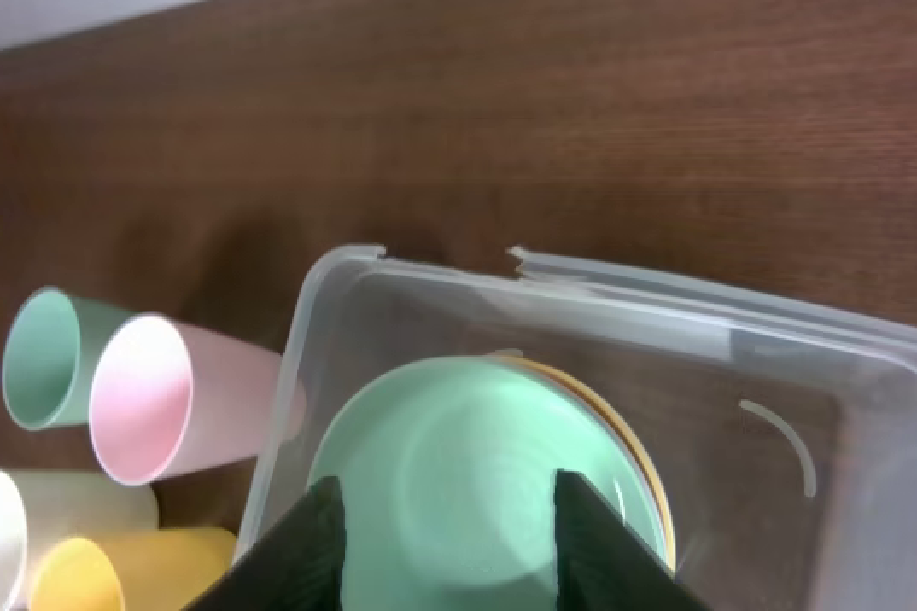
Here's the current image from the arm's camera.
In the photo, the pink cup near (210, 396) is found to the left of the gripper.
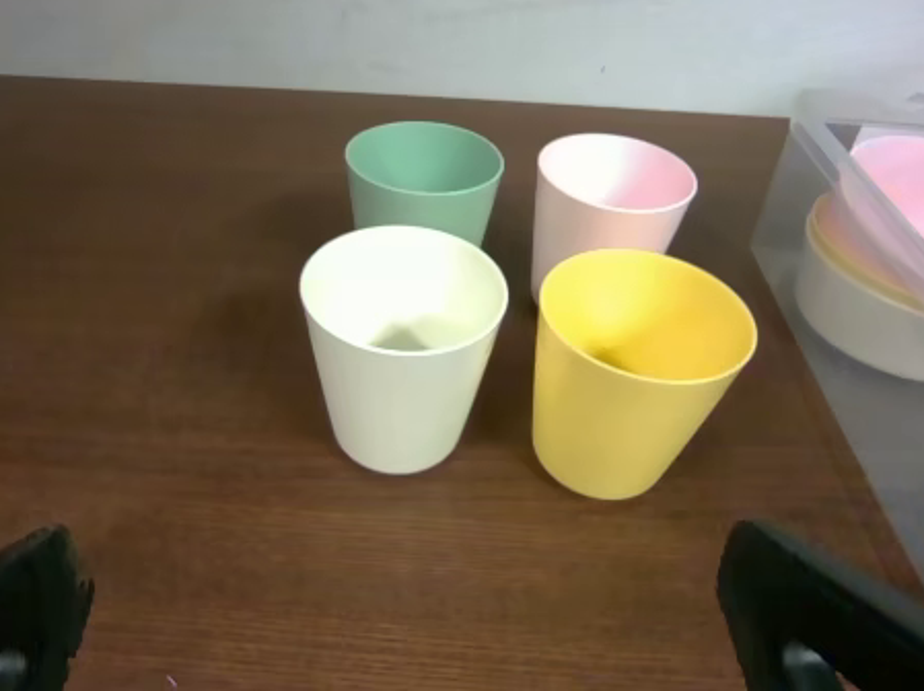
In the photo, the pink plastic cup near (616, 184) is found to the right of the gripper.
